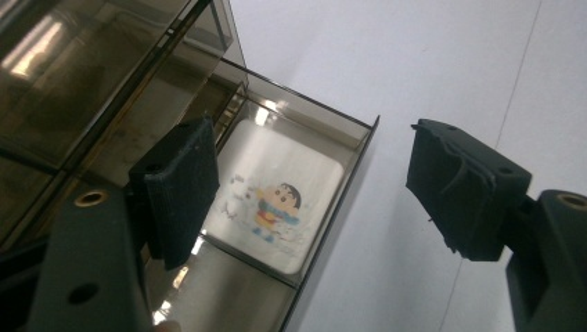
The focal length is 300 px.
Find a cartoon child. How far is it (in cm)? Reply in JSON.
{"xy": [280, 202], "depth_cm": 13.8}
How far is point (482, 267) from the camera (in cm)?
13.7
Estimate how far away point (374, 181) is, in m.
0.149
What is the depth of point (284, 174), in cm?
14.2
